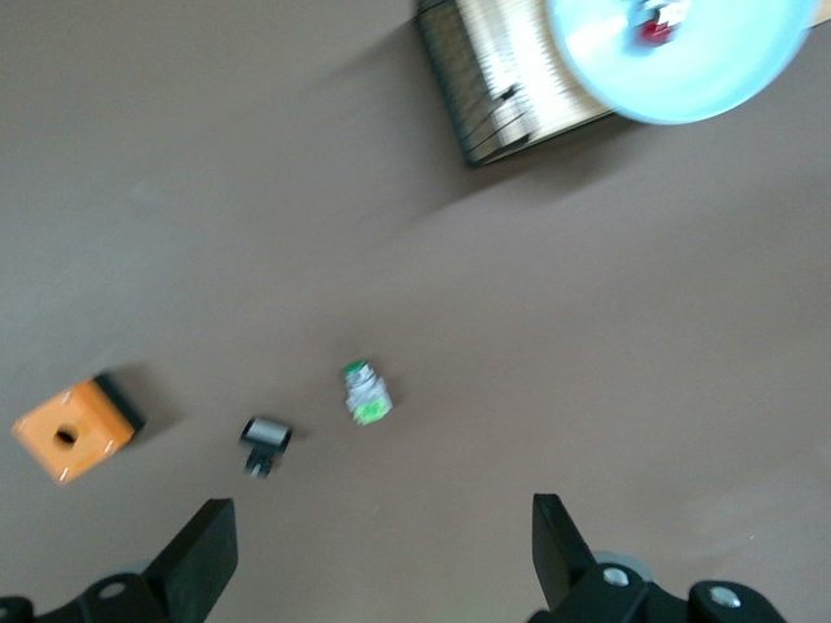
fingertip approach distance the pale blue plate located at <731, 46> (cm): 22
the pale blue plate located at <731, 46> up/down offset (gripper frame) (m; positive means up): 0.24
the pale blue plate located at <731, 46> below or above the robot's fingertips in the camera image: above
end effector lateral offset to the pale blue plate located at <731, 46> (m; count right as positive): 0.23
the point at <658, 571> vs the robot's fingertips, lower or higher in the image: lower
